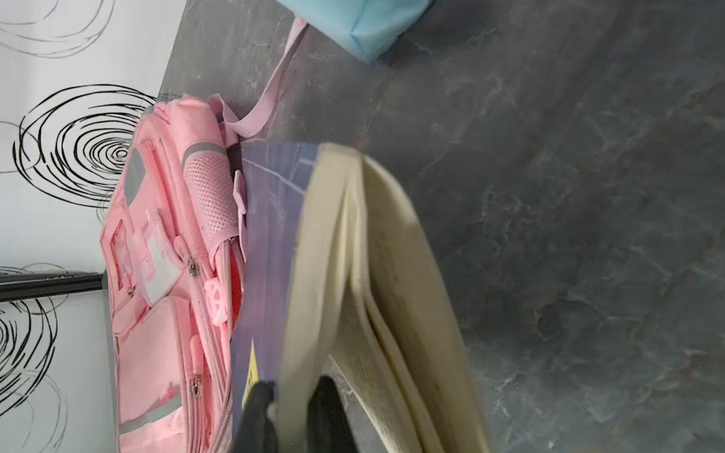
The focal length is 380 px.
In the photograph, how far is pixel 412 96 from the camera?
0.211 metres

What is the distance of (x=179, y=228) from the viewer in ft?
1.083

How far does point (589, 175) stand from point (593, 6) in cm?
5.9

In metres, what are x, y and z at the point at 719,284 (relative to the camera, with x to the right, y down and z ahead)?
(0.104, 0.015, 0.139)

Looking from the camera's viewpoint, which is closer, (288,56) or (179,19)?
(288,56)

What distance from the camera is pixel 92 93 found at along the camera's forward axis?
0.531 metres

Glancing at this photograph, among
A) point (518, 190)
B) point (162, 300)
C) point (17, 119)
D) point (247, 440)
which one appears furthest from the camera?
point (17, 119)

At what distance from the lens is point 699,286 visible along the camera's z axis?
14.2cm

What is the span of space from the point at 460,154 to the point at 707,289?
0.092 m

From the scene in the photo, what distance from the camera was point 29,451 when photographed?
2.287ft

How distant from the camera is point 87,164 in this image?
63.7cm

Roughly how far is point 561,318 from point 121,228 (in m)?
0.491

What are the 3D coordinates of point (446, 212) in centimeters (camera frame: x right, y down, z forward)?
(4.0, -0.8, 20.2)

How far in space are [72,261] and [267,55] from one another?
0.858 metres

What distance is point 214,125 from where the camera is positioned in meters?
0.326

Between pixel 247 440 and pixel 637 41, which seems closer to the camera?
pixel 247 440

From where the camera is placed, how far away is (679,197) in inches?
5.60

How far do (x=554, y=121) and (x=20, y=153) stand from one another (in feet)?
2.551

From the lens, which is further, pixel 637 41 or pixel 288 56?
pixel 288 56

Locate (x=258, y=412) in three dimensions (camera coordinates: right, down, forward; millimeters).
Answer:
(-22, 36, 80)

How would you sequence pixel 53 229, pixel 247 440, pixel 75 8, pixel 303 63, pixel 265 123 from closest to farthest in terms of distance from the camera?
pixel 247 440 → pixel 303 63 → pixel 265 123 → pixel 75 8 → pixel 53 229

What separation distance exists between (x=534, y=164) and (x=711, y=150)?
0.163ft

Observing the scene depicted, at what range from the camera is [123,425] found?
39.5cm
